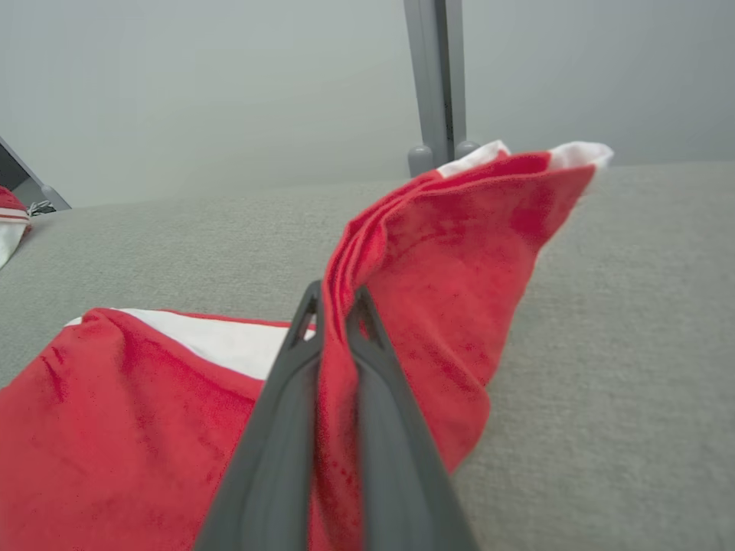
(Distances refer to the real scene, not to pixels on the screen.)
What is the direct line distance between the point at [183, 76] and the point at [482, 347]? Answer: The point at [183, 76] and the point at [482, 347] are 0.655 m apart.
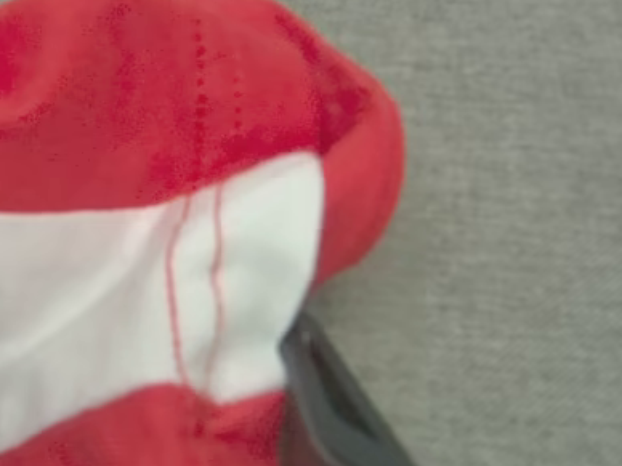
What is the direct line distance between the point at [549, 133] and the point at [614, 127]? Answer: The point at [549, 133] and the point at [614, 127] are 0.011 m apart.
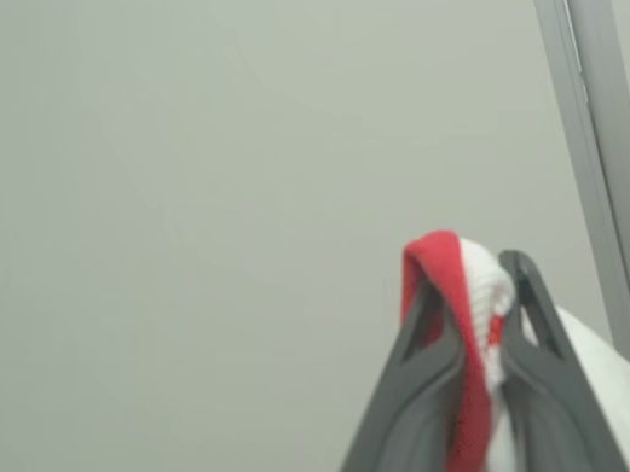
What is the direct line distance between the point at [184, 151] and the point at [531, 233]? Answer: The point at [184, 151] and the point at [531, 233] are 0.302 m apart.
